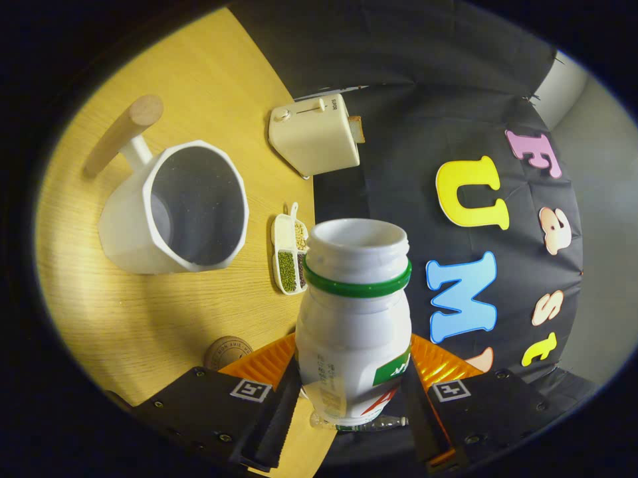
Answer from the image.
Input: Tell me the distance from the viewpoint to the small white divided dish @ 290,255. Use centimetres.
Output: Roughly 44.7 cm
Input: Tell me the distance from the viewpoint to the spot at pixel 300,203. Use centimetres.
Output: Roughly 60.5 cm
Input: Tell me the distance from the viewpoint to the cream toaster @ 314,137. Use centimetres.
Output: Roughly 45.3 cm
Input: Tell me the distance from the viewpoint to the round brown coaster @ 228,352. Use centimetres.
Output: Roughly 22.1 cm
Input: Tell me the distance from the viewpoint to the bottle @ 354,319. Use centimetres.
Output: Roughly 7.9 cm
